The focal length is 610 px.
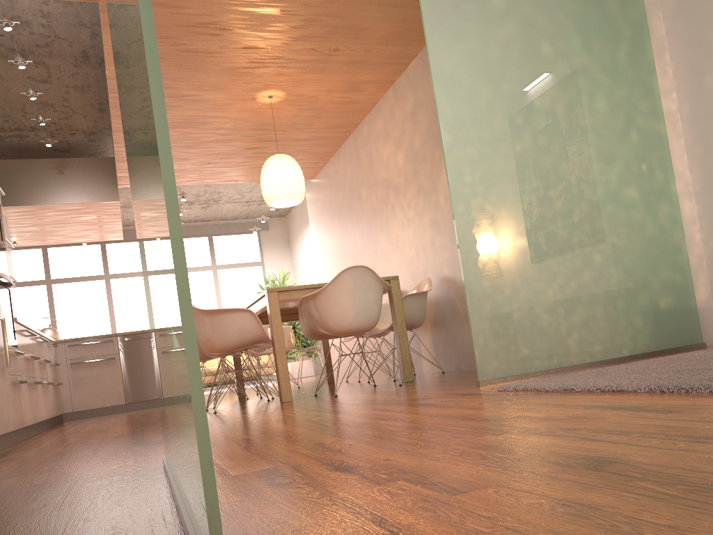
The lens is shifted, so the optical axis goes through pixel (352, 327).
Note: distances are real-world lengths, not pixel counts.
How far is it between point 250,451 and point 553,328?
6.73ft

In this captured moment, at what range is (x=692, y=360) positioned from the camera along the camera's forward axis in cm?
265

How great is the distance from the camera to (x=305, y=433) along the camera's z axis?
222 cm

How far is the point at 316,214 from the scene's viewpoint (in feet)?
28.5

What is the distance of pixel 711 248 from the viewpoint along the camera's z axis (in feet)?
12.4

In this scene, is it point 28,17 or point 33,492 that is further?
point 28,17

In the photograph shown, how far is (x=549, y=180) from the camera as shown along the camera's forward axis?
346cm

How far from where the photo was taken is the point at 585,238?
3.50 metres

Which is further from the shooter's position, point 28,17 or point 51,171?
point 51,171

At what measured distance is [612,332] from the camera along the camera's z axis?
3500 mm

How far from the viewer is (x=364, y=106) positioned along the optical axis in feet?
20.9

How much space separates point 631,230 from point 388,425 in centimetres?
234

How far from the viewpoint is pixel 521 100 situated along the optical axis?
11.3ft

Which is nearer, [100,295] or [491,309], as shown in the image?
[491,309]

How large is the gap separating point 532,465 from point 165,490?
846 millimetres

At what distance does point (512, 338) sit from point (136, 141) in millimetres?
2499

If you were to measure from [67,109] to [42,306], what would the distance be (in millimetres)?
5636

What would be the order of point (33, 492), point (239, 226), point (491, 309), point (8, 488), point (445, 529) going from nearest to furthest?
point (445, 529)
point (33, 492)
point (8, 488)
point (491, 309)
point (239, 226)

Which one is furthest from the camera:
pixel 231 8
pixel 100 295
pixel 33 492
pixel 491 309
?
pixel 100 295

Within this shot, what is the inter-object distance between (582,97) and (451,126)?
0.91 metres

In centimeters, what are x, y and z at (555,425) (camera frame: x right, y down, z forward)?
(52, 25, 157)

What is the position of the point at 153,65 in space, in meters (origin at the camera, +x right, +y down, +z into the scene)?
(-0.23, -0.30, 0.70)

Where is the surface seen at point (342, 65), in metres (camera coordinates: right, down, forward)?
(-0.08, -2.30, 5.39)
